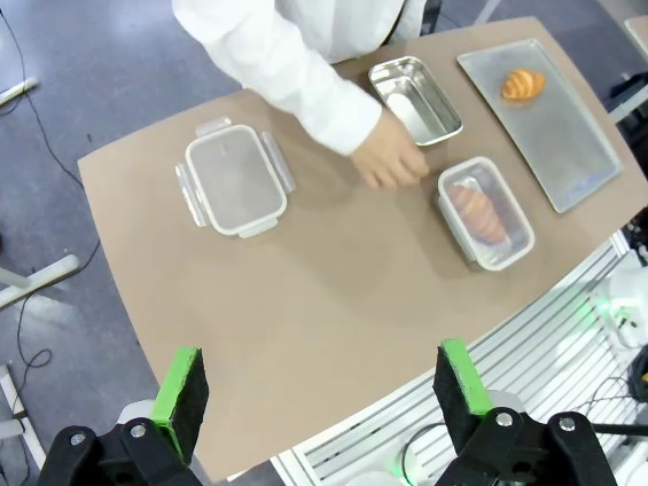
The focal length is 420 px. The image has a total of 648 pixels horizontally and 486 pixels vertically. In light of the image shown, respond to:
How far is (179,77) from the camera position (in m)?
1.708

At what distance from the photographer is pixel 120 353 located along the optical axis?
4.516 ft

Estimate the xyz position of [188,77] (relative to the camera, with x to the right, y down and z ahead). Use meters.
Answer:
(-0.612, -0.749, 1.714)

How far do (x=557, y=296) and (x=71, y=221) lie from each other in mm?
1699

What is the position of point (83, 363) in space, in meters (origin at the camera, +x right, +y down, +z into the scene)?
(-0.904, 0.457, 1.339)

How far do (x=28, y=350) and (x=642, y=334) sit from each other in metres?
2.045

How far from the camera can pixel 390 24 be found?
73.4 centimetres

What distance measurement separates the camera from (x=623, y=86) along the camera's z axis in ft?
6.361

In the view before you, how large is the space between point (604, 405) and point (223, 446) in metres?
0.907

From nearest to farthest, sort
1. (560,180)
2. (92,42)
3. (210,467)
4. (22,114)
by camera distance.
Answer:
(210,467), (560,180), (22,114), (92,42)

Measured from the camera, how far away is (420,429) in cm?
75.1

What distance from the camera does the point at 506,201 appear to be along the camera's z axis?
2.305 feet

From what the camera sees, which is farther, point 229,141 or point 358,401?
point 229,141

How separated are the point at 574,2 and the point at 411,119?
9.511ft

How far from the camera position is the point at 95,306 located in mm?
1407

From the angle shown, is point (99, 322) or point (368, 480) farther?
point (99, 322)

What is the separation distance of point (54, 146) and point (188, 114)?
4.167 feet

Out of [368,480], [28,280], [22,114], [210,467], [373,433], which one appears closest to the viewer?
[210,467]

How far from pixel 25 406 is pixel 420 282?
5.085 feet

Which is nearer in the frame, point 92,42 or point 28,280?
point 28,280

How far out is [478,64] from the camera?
2.792 feet

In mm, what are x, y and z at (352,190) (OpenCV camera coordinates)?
(50, -90, 714)

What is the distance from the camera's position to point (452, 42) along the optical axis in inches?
33.73
